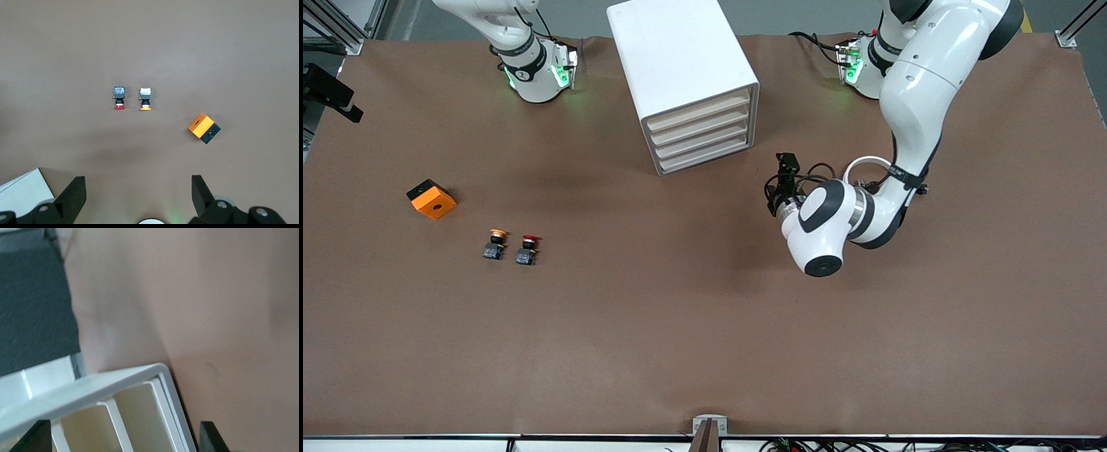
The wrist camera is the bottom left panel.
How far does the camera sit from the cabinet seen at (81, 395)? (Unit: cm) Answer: 28.9
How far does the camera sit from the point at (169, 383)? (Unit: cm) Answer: 33.5
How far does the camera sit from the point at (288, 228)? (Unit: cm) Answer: 16.6
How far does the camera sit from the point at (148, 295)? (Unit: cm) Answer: 33.6
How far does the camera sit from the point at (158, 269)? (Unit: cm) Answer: 30.1
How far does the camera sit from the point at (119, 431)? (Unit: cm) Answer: 30.0
